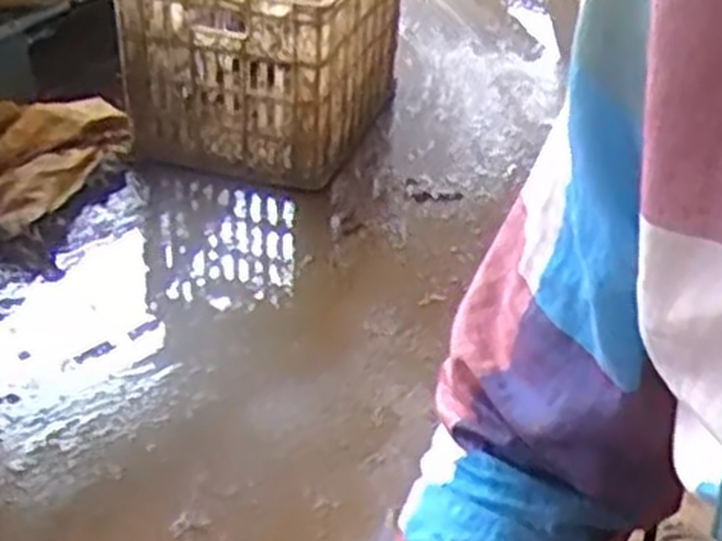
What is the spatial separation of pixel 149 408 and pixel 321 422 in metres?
0.207

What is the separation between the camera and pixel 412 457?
1132mm

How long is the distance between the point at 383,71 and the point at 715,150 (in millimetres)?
1595

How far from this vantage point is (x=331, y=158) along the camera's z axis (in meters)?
1.623

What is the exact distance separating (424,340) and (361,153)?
0.480 meters

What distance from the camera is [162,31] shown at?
147.5 centimetres

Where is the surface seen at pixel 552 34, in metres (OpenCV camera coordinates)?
(0.508, -0.623, 2.602)

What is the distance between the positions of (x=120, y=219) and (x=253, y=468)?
0.607m

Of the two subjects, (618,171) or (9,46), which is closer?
(618,171)

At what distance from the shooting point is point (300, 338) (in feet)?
4.500

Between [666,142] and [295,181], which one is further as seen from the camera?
[295,181]

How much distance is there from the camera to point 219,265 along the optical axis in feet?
5.069

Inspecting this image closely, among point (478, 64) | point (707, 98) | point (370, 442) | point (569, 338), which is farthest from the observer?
point (478, 64)

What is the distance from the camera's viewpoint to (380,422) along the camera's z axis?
1172mm

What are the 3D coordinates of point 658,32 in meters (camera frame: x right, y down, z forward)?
(0.066, -0.053, 0.217)

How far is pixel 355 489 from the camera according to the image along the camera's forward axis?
105.6 centimetres

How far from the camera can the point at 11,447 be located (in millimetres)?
1118

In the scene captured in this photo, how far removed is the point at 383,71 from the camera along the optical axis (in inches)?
70.30

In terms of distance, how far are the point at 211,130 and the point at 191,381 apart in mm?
526

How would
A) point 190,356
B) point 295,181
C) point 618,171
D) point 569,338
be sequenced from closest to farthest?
point 618,171
point 569,338
point 190,356
point 295,181

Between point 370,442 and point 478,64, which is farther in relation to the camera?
point 478,64

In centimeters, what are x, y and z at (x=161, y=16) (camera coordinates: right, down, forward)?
(-28.4, -36.4, 145.5)

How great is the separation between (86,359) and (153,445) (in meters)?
0.220
